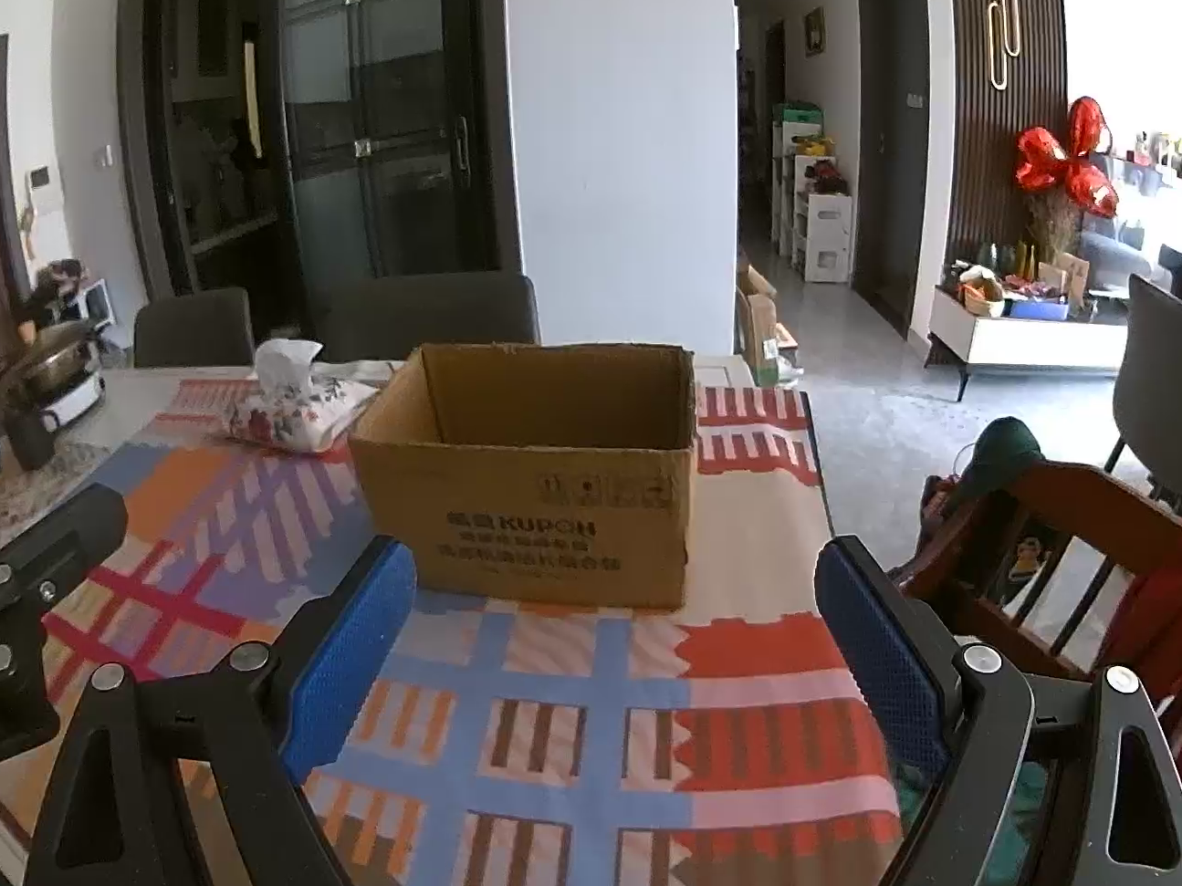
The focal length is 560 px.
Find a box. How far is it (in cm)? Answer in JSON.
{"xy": [528, 470], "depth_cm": 33.9}
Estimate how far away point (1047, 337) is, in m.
1.88
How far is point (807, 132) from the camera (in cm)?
372.3
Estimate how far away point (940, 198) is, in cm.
216.4
